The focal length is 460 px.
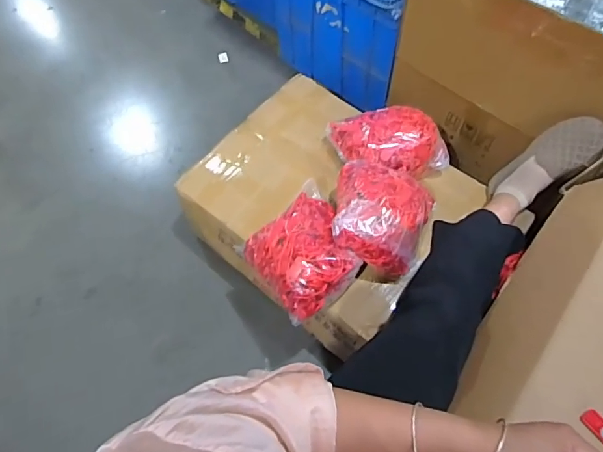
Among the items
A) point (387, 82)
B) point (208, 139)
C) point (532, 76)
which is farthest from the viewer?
point (208, 139)

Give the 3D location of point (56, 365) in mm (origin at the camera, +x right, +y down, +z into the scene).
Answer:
(-605, 345, 1116)

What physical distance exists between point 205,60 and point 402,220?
111.3 cm

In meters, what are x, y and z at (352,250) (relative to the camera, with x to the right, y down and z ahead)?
(0.092, 0.045, 0.824)

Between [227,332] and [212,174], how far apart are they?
38.8 cm

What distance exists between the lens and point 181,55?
1.622 metres

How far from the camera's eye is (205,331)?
1.129m

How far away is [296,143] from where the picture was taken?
106.7 cm

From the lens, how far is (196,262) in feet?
3.902

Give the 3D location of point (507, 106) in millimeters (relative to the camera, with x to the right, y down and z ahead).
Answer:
(454, -264, 1012)

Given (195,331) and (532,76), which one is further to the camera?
(195,331)

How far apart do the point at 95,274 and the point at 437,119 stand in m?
0.987

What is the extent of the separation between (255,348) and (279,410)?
0.696 metres

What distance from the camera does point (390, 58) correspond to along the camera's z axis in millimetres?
1184

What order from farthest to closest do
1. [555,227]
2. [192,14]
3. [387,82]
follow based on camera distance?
[192,14]
[387,82]
[555,227]

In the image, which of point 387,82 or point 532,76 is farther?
point 387,82

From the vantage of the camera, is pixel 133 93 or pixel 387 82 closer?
pixel 387 82

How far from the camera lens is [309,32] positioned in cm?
136.4

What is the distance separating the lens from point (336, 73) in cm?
140.8

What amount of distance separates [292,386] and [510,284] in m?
0.510

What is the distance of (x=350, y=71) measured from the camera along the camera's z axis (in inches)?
53.38

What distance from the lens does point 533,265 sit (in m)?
0.778

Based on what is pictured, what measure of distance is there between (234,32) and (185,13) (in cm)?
20.0
